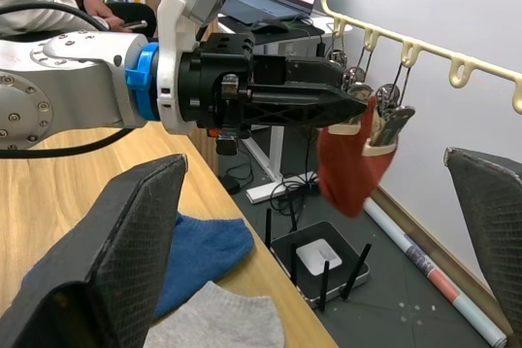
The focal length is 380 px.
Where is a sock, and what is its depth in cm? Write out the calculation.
Pixel: (221, 323)
Edges: (164, 319), (279, 319)
Span in the image = 279 - 164 = 115 px
Actual span: about 10.1 cm
Distance = focal length * actual span / span in the image = 380 * 10.1 / 115 = 33.4 cm
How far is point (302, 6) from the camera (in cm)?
130.9
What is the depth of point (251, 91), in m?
0.226
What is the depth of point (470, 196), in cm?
9.5
